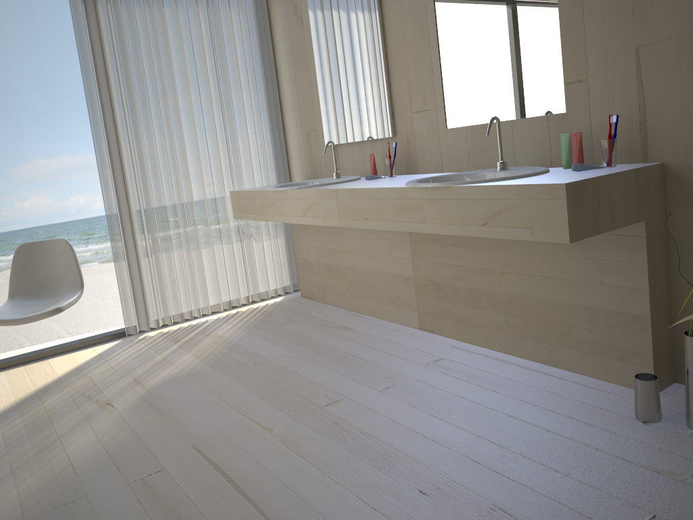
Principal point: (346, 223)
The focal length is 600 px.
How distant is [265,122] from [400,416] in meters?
2.38

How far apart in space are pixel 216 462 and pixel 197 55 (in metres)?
2.56

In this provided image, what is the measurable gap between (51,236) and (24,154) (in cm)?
177

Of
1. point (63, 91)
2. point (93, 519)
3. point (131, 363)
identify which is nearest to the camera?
point (93, 519)

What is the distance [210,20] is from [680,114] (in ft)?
9.06

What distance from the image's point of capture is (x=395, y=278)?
3.12 metres

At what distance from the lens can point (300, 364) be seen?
2.74 meters

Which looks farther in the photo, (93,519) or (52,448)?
(52,448)

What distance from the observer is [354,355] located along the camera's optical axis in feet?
9.11

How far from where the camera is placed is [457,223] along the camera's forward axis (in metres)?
2.11

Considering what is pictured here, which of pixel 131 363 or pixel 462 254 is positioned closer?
pixel 462 254

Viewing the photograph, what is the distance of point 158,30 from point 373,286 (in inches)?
77.6

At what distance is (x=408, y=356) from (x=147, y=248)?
1730 mm

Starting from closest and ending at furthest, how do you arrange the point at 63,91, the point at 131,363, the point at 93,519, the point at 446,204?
the point at 93,519, the point at 446,204, the point at 131,363, the point at 63,91

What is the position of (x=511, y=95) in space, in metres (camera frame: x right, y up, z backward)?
(0.68, 0.53, -2.48)

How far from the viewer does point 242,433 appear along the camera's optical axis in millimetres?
2116

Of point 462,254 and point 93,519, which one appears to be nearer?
point 93,519

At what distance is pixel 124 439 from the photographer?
2189 mm

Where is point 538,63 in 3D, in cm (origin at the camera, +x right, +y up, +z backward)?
(75, 63, -235)

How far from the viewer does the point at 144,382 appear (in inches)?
108

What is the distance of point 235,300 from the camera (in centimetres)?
386

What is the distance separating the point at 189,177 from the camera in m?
3.62

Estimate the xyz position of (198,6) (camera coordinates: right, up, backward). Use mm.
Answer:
(-909, 1336, -3681)
